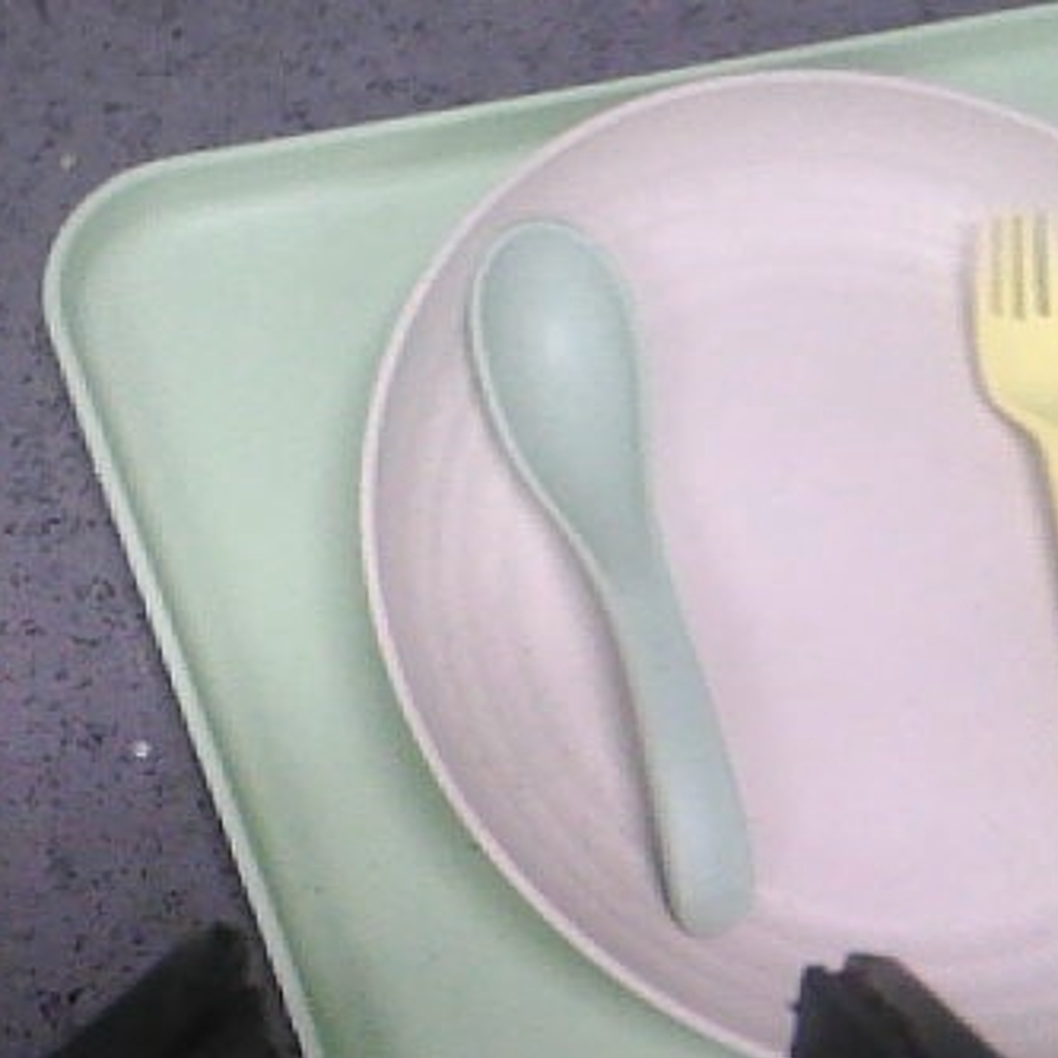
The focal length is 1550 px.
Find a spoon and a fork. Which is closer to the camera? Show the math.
Spoon: pixel (551, 316), depth ~ 32.4 cm
Fork: pixel (1024, 325), depth ~ 36.7 cm
Compare the depths: 32.4 < 36.7
Answer: spoon
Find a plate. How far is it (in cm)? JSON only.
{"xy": [856, 516], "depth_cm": 34.4}
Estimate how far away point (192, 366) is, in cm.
31.9
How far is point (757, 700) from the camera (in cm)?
32.0
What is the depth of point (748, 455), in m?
0.343
